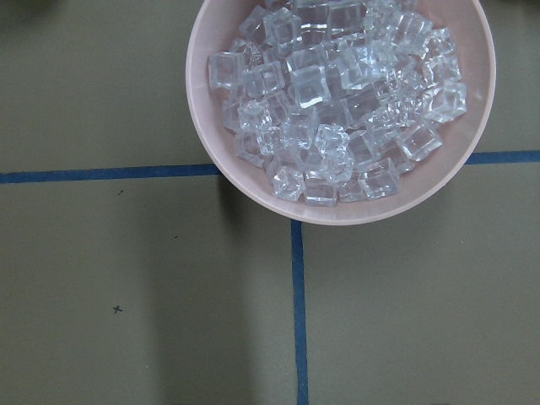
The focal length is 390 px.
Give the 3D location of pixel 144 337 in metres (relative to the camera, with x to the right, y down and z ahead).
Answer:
(-0.116, 0.126, 0.358)

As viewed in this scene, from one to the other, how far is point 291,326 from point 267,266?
58mm

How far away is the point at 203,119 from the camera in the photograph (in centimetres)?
26.9

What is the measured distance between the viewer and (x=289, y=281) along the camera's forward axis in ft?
1.156

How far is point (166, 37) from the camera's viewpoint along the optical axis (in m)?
0.359

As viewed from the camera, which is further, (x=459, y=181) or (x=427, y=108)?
(x=459, y=181)

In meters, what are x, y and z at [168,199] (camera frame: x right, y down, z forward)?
(-0.094, -0.002, 0.358)

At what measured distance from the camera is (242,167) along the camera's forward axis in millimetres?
291

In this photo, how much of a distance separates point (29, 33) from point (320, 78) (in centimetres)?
28.3

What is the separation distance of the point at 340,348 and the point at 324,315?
3.3 cm

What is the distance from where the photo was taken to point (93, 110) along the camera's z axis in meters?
0.361

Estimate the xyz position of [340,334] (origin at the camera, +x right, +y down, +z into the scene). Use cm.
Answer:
(6.2, 12.0, 35.0)

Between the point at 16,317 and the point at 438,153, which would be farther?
the point at 16,317

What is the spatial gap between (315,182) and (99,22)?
0.836ft

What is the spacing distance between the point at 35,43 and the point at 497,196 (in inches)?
17.54

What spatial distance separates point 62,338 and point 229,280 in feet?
0.543

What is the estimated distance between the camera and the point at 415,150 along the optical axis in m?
0.293

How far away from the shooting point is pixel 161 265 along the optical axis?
0.358m

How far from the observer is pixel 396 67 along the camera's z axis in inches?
11.28

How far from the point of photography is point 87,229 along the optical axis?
36.1 cm

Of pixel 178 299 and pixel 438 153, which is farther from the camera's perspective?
pixel 178 299
